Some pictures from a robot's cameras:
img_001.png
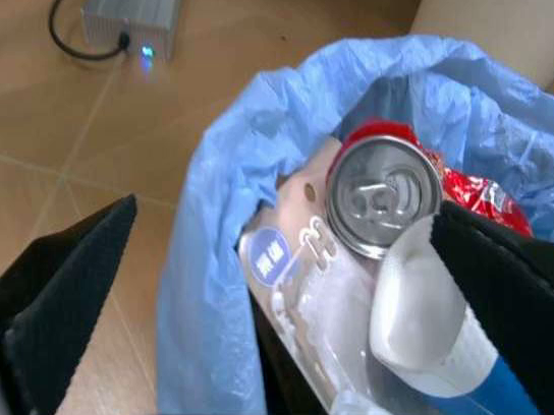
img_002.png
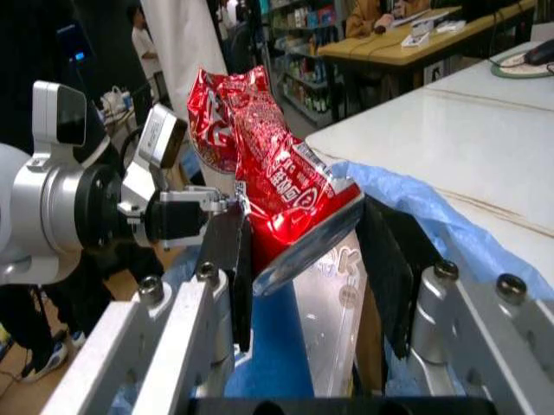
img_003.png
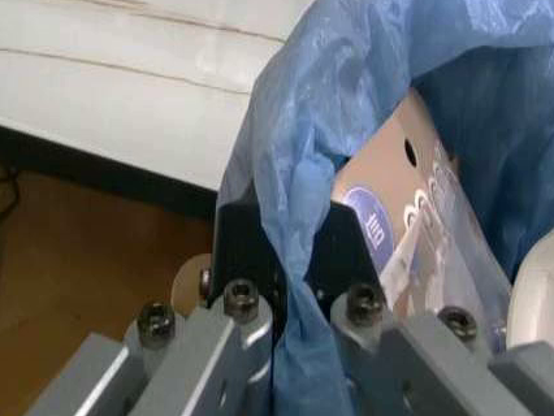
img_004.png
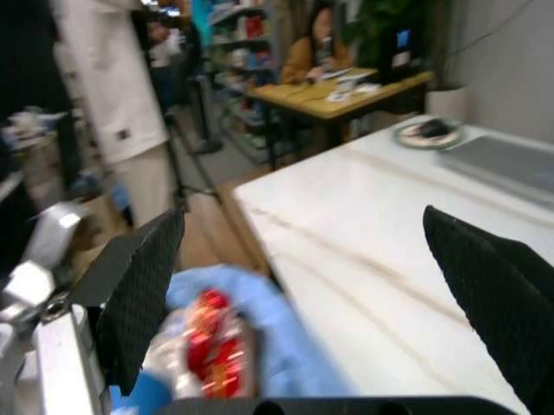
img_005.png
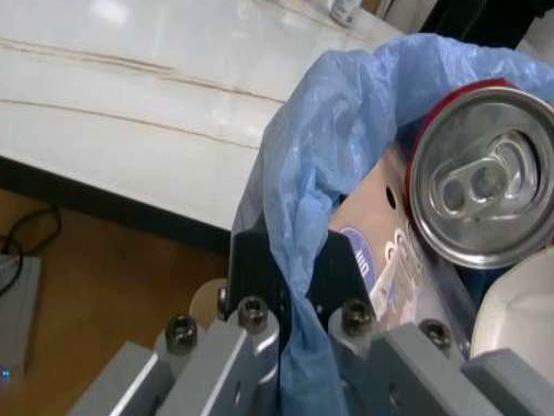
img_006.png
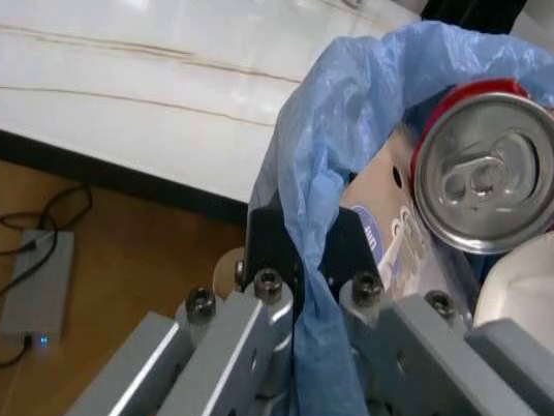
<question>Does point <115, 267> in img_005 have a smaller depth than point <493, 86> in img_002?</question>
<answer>no</answer>
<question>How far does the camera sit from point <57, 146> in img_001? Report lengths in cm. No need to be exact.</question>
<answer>40 cm</answer>
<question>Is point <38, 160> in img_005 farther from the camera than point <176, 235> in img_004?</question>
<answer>yes</answer>
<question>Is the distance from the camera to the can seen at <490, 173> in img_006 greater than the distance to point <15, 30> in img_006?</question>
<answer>no</answer>
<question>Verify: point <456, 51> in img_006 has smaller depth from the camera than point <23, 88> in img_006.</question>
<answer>yes</answer>
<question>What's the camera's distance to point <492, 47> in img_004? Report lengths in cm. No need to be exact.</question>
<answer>226 cm</answer>
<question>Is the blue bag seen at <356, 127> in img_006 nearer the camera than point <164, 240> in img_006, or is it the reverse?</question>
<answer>the blue bag seen at <356, 127> in img_006</answer>
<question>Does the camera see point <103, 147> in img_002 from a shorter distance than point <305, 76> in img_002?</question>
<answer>yes</answer>
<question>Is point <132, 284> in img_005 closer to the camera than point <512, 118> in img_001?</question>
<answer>no</answer>
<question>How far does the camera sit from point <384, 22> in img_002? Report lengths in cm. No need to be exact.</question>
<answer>201 cm</answer>
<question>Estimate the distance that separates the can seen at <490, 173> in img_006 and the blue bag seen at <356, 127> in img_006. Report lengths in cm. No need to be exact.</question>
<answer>6 cm</answer>
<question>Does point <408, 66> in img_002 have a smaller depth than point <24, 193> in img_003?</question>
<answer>no</answer>
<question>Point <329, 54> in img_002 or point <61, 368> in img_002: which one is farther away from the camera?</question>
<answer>point <329, 54> in img_002</answer>
